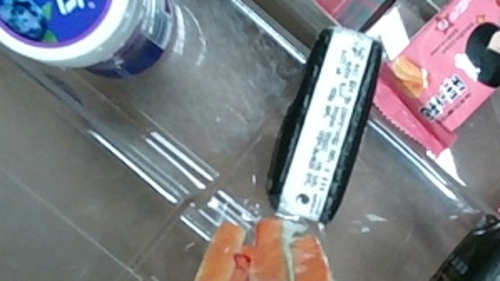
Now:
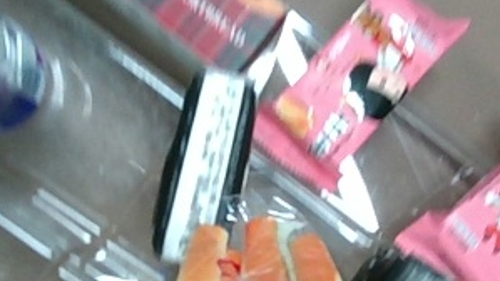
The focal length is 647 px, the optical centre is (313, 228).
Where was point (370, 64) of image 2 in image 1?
[492, 27]
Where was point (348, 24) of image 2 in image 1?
out of view
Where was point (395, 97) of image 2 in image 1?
out of view
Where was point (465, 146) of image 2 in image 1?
out of view
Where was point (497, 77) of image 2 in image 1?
out of view
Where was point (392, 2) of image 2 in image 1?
out of view
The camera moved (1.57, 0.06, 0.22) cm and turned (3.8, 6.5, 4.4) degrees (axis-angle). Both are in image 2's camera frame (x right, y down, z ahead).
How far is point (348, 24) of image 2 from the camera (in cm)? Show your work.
Match in image 1: out of view, so can't triangulate
Estimated depth ~ 32.7 cm
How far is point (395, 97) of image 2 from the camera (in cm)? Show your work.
Match in image 1: out of view, so can't triangulate
Estimated depth ~ 33.0 cm
